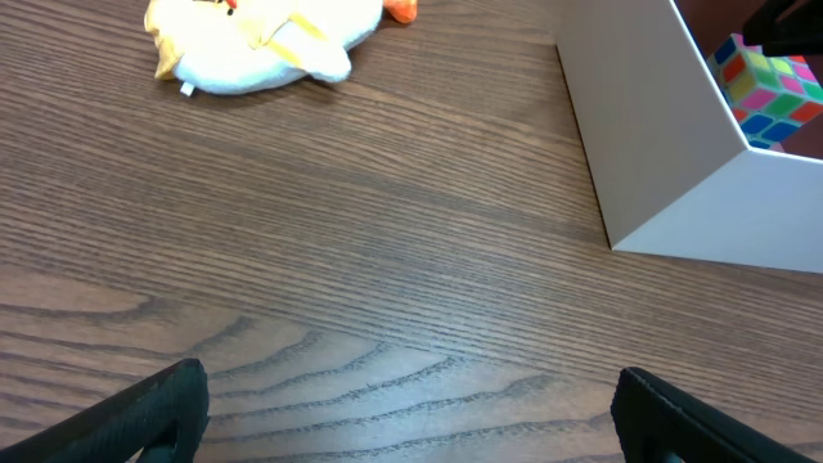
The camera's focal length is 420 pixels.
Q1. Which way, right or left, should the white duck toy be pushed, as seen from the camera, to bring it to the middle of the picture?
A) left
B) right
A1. B

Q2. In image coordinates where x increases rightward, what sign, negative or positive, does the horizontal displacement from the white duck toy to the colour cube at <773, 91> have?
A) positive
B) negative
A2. A

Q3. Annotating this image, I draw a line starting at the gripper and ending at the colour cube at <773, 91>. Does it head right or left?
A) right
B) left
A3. A

